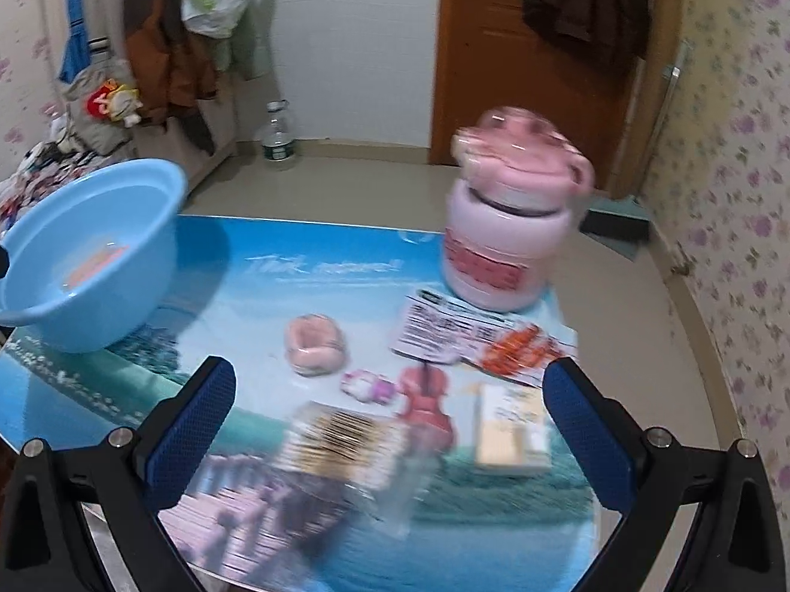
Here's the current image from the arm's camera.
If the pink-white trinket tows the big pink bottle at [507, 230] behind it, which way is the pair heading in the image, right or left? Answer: left
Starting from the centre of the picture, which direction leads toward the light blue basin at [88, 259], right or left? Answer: left
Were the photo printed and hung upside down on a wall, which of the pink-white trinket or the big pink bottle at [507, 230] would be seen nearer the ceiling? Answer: the pink-white trinket
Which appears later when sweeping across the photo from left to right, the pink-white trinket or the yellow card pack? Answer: the yellow card pack
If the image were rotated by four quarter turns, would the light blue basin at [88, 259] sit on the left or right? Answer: left
